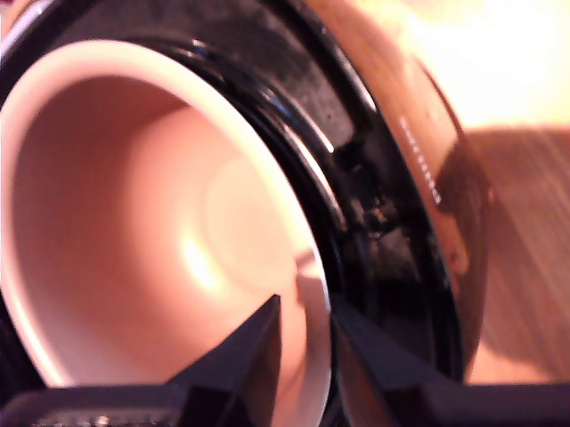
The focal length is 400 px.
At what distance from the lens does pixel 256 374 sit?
9.2 centimetres

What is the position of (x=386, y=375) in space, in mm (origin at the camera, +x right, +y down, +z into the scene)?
(20, 33, 81)

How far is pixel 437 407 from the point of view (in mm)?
53

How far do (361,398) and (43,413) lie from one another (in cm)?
6.3

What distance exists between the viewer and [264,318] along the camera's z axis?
0.111 meters

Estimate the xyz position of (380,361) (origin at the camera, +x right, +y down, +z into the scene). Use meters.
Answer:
(0.020, 0.032, 0.086)

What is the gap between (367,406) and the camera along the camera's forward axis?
0.282 feet

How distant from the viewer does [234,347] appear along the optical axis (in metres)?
0.095

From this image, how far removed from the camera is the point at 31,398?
58 mm

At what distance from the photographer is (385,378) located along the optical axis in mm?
80

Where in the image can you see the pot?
(134, 241)

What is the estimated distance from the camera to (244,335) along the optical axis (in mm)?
101
